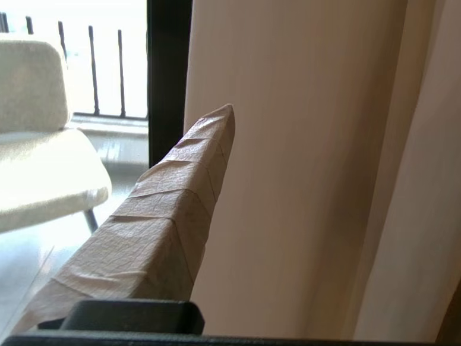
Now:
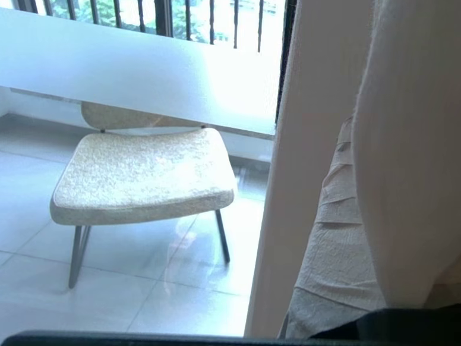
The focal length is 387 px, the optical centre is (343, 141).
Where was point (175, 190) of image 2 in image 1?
[34, 194]
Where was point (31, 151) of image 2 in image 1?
out of view
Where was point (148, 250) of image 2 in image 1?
[2, 273]
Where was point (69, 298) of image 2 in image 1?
out of view
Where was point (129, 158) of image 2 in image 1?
out of view
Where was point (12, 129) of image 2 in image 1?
out of view
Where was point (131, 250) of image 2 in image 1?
out of view
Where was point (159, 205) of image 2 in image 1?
[15, 211]
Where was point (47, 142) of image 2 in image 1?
out of view
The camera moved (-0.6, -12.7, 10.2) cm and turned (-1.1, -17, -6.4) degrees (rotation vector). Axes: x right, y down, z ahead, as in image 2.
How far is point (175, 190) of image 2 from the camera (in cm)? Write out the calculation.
Same point in image 1: (34, 194)
Lens distortion: small
Corrected for the turn = (34, 194) rotated by (1.1, 17, 6.4) degrees = (187, 155)
Parallax in y = 155 - 190 = -35 px
Pixels from centre = 155 - 141 = 14 px
Depth = (focal length × move down - pixels from centre × move ahead) / parallax = (387 × (-12.7) - 14 × 10.2) / (-35) = (-4914.9 - 142.8) / (-35) = -5057.7 / (-35) = 144.5 cm
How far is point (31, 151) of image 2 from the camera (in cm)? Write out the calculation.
Same point in image 1: out of view, so can't triangulate
Depth ≈ 203.4 cm
